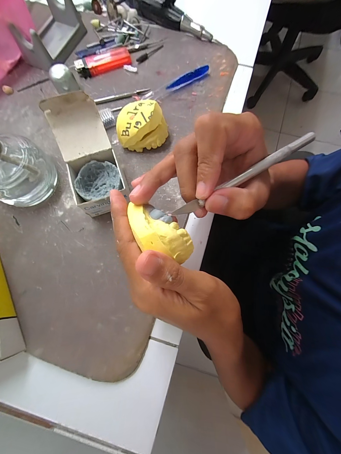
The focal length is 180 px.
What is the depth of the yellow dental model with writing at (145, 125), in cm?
23.1
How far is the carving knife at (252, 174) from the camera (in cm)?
14.1
